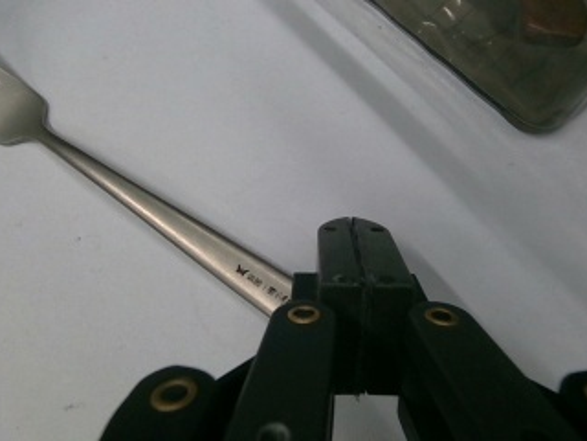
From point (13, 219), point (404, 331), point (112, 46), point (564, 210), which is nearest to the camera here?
point (404, 331)

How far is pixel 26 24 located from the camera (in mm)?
167

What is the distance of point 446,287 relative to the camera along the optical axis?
106 millimetres

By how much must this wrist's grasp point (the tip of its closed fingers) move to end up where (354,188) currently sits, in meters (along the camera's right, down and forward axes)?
(0.005, -0.016, 0.009)

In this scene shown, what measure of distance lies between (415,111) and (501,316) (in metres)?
0.067

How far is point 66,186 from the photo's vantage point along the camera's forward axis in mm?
135

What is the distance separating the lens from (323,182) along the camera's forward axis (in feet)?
0.402

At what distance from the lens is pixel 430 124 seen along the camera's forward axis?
125 millimetres

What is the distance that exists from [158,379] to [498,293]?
8.7 centimetres

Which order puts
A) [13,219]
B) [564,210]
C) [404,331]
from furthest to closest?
[13,219], [564,210], [404,331]

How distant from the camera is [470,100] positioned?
12.6 cm

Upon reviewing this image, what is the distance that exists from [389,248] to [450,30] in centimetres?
7.9

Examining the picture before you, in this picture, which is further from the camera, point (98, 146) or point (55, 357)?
point (98, 146)

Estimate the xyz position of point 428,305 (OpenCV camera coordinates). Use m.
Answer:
(0.024, 0.015, 0.070)

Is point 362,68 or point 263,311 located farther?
point 362,68

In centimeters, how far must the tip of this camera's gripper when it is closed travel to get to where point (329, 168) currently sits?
2.6

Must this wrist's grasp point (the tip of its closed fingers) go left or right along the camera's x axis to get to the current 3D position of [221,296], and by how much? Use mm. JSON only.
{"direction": "left", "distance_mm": 34}

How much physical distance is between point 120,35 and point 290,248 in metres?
0.112

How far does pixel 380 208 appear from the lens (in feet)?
0.384

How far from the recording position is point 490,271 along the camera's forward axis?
4.18 inches

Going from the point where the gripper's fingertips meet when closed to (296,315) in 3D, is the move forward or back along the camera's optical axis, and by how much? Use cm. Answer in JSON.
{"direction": "back", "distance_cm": 4.3}

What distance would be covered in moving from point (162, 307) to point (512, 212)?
103mm

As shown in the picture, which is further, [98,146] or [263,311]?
[98,146]

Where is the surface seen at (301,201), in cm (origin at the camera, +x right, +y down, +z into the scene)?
(0.3, -0.6, 12.1)

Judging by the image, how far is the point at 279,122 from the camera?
13.3 cm

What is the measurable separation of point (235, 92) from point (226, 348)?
0.085 metres

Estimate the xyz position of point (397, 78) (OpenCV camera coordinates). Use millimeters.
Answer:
(35, -48, 133)
